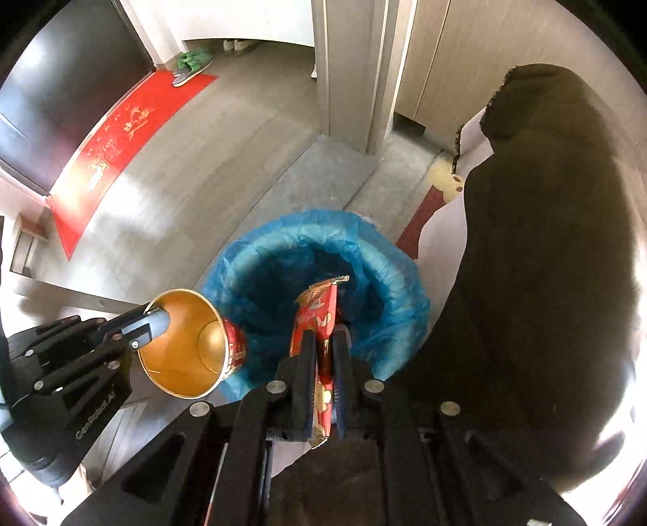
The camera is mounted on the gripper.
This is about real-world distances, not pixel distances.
1. Please compute the straight-line distance between point (309,345) and point (360,207).
533 millimeters
2. Please compute the straight-line distance between point (506,123) and point (453,204).
143 millimeters
3. Please compute the straight-line distance between point (368,202) and point (260,448).
596 millimeters
4. When you look at this photo, can you tell me which of the two, point (260,448) or point (108,254), is positioned farther away from the camera that took it?
point (108,254)
5. Could you check which is nearer to the camera, point (453,204) or point (506,123)?
point (506,123)
6. what is distance of point (368,202) to the camera
588 millimeters
7. how much further back is point (360,207) compared to point (309,345)
487 millimeters
